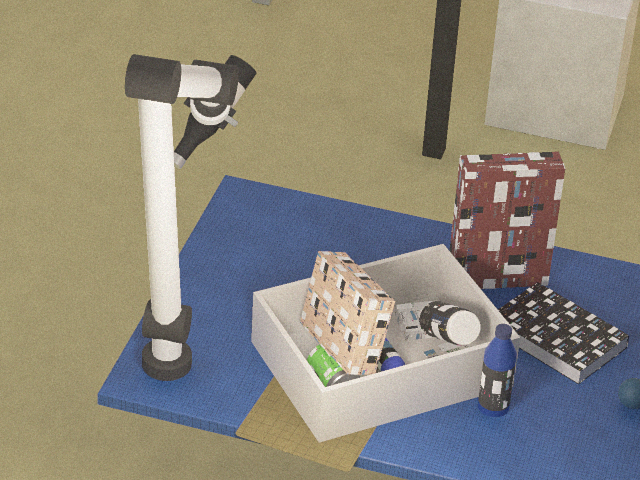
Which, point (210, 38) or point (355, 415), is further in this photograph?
point (210, 38)

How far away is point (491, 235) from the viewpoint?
13.112 feet

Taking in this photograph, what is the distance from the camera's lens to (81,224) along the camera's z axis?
524.5 centimetres

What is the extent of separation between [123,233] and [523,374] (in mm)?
1627

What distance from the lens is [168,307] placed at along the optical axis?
3.716m

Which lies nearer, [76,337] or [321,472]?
[321,472]

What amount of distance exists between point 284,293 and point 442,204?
1.584 m

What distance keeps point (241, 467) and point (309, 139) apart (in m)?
1.288

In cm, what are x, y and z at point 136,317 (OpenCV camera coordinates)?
(-44.0, 18.6, 496.5)

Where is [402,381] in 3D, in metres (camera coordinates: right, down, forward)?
(0.148, 0.253, 3.707)

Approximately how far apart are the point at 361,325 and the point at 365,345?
1.72 inches

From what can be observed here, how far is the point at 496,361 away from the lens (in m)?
3.703

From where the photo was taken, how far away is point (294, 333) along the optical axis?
3936 mm

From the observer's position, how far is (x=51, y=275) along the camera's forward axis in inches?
199.84

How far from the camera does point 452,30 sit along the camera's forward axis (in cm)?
530.0

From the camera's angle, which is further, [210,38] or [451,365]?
[210,38]

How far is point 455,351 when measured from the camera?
373.7cm
